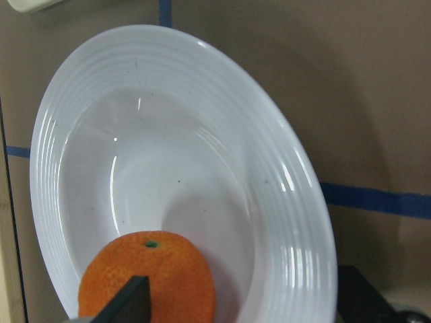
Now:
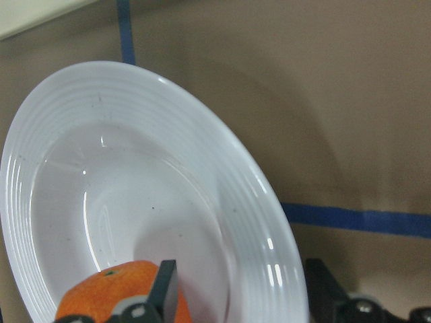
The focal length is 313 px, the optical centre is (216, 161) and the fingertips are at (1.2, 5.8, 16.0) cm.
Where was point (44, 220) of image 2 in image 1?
[71, 187]
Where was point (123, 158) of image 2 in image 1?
[154, 128]
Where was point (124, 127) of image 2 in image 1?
[159, 94]
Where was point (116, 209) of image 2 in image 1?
[143, 180]
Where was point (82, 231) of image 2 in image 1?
[107, 201]
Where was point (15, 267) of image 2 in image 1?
[39, 231]
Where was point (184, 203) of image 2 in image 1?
[211, 177]
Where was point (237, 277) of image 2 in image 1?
[261, 251]
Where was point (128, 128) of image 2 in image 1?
[162, 95]
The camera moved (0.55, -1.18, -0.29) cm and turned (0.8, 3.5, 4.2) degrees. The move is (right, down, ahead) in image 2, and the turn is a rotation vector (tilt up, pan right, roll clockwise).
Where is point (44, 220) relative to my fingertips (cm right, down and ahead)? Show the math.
Same point in image 1: (71, 187)
Lens distortion: small
Without the rotation = (71, 187) rotated by (-0.8, -3.5, -4.2) degrees = (49, 204)
Disparity in y = 204 − 220 = -16 px
Pixels from centre = 204 − 161 = 43 px
Depth = (focal length × move down − pixels from centre × move ahead) / disparity = (313 × (-1.18) − 43 × (-0.29)) / (-16) = (-369.34 − (-12.47)) / (-16) = -356.87 / (-16) = 22.3 cm
Right of the camera = (x − centre x) × depth / focal length = (44 − 216) × 22.3 / 313 = -12.3 cm
Down from the camera = (y − centre y) × depth / focal length = (220 − 161) × 22.3 / 313 = 4.2 cm
Offset = (right, down, depth) − fingertips = (-12.3, 4.2, 22.3) − (1.2, 5.8, 16.0) = (-13.5, -1.6, 6.3) cm
Would closing now pinch that exact spot? no
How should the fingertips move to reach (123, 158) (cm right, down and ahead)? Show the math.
Same point in image 1: (154, 128)
Lens distortion: small
Without the rotation = (154, 128) rotated by (-0.8, -3.5, -4.2) degrees = (132, 137)
Disparity in y = 137 − 158 = -21 px
Pixels from centre = 137 − 161 = -24 px
Depth = (focal length × move down − pixels from centre × move ahead) / disparity = (313 × (-1.18) − (-24) × (-0.29)) / (-21) = (-369.34 − 6.96) / (-21) = -376.3 / (-21) = 17.9 cm
Right of the camera = (x − centre x) × depth / focal length = (123 − 216) × 17.9 / 313 = -5.3 cm
Down from the camera = (y − centre y) × depth / focal length = (158 − 161) × 17.9 / 313 = -0.2 cm
Offset = (right, down, depth) − fingertips = (-5.3, -0.2, 17.9) − (1.2, 5.8, 16.0) = (-6.5, -6.0, 1.9) cm
Would closing now pinch that exact spot? no
